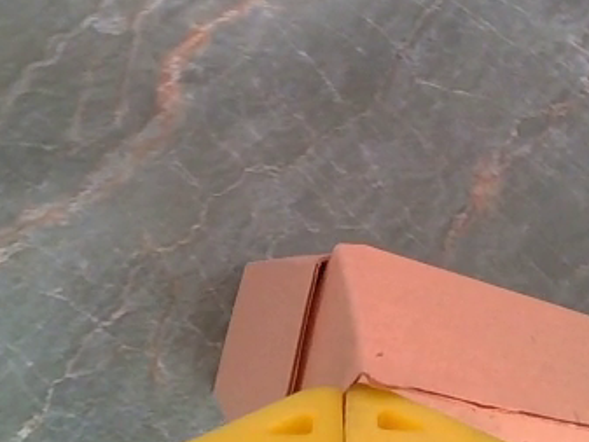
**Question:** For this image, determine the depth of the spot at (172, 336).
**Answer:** 0.211 m.

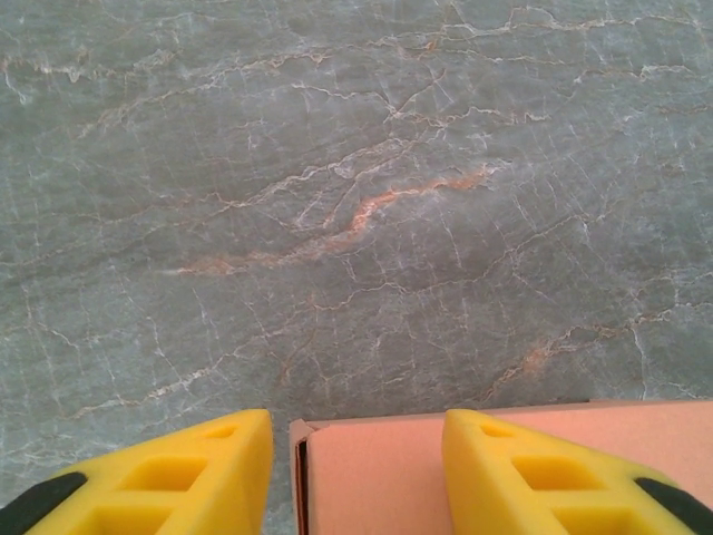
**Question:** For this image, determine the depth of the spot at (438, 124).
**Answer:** 0.247 m.

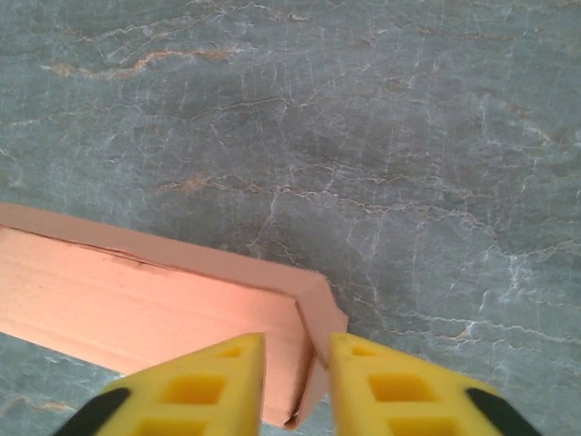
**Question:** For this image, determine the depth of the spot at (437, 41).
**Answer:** 0.234 m.

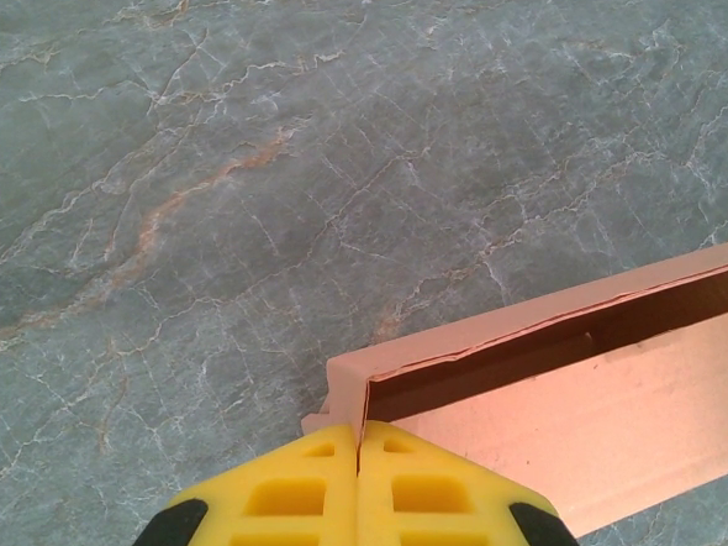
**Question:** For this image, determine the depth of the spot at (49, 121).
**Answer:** 0.210 m.

